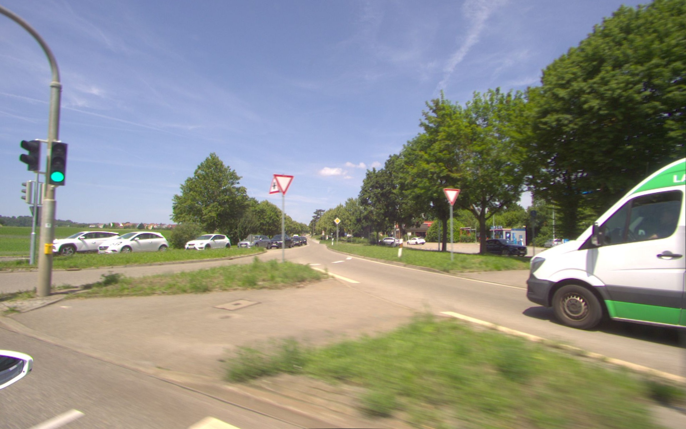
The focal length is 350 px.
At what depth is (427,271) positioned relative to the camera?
15.1 m

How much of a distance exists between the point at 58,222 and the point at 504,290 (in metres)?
11.1

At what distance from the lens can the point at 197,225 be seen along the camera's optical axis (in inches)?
1475

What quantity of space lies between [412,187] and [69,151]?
23.9 metres

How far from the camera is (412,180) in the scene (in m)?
27.3

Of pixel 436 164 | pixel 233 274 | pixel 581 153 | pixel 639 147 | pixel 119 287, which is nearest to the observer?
pixel 119 287

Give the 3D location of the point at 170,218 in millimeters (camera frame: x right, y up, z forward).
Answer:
(-20343, 320, 41378)

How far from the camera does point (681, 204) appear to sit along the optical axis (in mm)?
5877

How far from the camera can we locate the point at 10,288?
8.84 metres

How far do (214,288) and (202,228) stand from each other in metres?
34.3

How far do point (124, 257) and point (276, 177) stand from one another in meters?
9.21

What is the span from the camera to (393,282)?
10404 mm

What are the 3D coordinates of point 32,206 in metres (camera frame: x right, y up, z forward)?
(-12.99, 0.57, 14.65)

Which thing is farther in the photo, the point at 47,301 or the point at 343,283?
the point at 343,283

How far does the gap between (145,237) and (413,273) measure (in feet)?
58.4

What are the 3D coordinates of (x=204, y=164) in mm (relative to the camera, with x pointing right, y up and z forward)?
(-17098, 6711, 43041)

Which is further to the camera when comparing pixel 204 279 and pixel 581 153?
pixel 581 153

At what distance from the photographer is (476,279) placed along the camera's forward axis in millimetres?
12568

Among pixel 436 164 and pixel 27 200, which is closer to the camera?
pixel 27 200

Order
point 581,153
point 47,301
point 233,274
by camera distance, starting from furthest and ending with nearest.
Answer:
point 581,153 → point 233,274 → point 47,301

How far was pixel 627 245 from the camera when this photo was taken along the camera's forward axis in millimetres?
5174

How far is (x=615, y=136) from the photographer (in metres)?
14.3

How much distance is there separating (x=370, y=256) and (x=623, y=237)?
15.8 m
